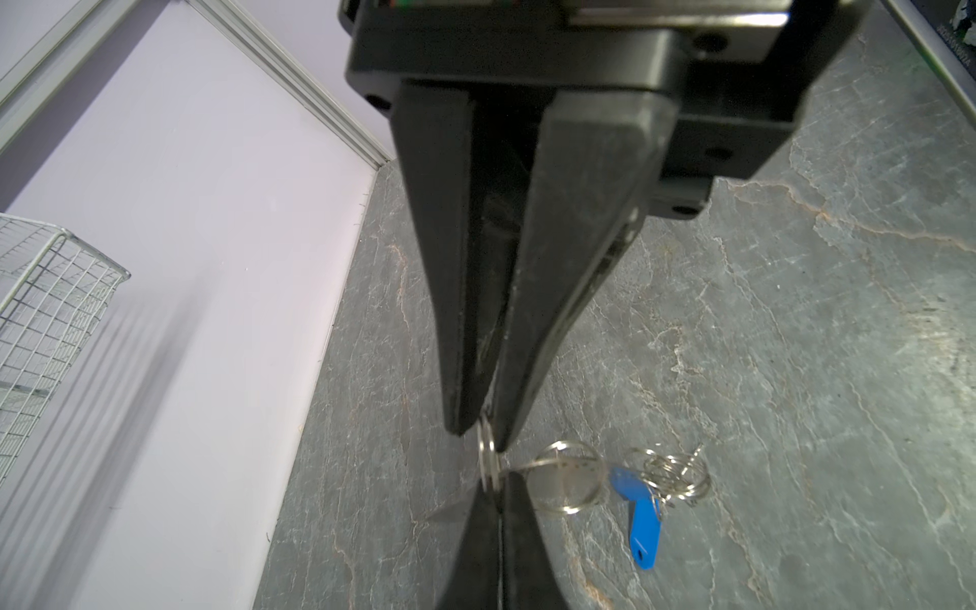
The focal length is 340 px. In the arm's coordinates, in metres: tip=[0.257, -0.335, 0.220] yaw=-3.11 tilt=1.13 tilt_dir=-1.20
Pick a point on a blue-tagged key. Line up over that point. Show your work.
Blue-tagged key: at (632, 488)
Going straight down, the gripper lands at: (659, 516)
Error right in the picture ≈ -0.015 m
Error up in the picture ≈ 0.016 m
Picture right, in the arm's axes = (cos(yaw), sin(yaw)) = (cos(-3.11), sin(-3.11)) = (-1.000, -0.032)
Picture up, in the arm's axes = (-sin(yaw), cos(yaw)) = (0.032, -1.000)
Move = error right * picture right + error up * picture up = -0.015 * (-1.000, -0.032) + 0.016 * (0.032, -1.000) = (0.016, -0.016) m
New position = tip + move = (0.257, -0.335) + (0.016, -0.016) = (0.273, -0.351) m
Length of the move = sqrt(0.016^2 + (-0.016)^2) = 0.023 m
Already lined up (within 0.02 m)? 0.023 >= 0.02, so no
